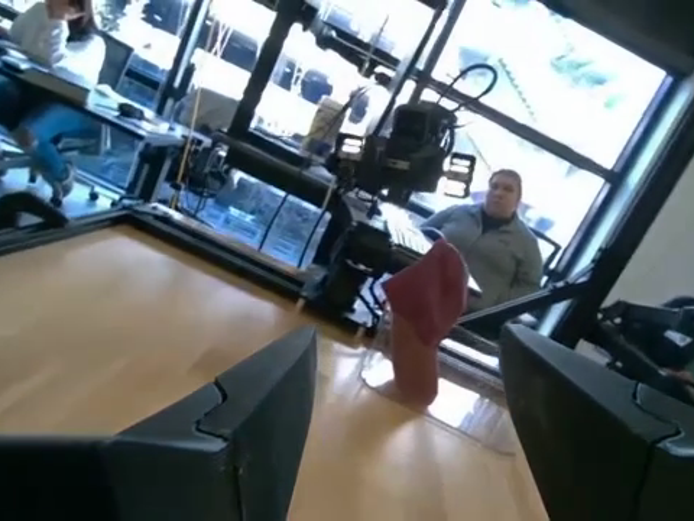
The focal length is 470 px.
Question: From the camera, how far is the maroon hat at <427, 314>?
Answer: ~0.58 meters.

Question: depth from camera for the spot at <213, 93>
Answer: ~2.62 meters.

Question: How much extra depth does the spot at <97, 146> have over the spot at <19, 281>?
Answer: ~2.38 meters.

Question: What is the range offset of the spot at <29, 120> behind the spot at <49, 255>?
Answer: ~1.94 meters.

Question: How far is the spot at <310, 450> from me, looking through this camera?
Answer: ~0.45 meters.

